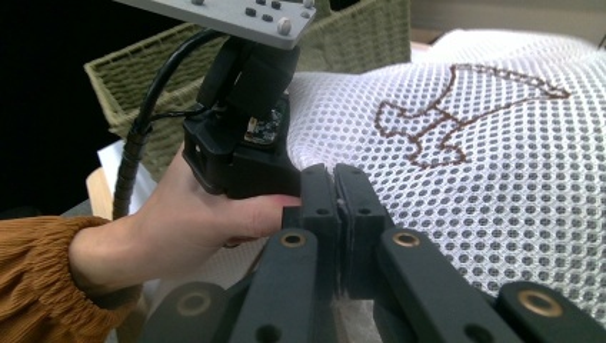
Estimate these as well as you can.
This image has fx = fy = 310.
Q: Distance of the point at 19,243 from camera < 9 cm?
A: No
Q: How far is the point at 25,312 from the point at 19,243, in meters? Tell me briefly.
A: The estimated distance from the point at 19,243 to the point at 25,312 is 0.041 m.
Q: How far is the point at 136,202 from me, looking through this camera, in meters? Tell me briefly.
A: Looking through the camera, the point at 136,202 is about 0.377 m away.
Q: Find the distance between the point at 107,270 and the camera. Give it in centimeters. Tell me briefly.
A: Along the camera's viewing axis, the point at 107,270 is 18.8 cm out.
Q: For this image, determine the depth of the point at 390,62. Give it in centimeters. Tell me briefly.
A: The range from the camera to the point at 390,62 is 42.6 cm.
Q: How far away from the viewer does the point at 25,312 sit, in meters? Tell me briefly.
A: In this image, the depth of the point at 25,312 is roughly 0.184 m.
